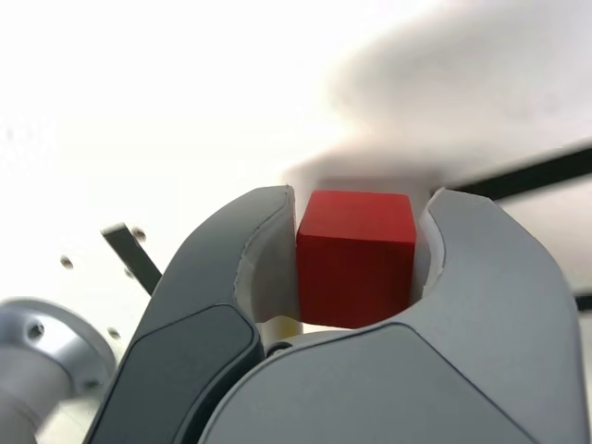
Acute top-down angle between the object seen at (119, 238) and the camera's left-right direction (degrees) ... 65°
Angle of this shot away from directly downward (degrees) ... 30°
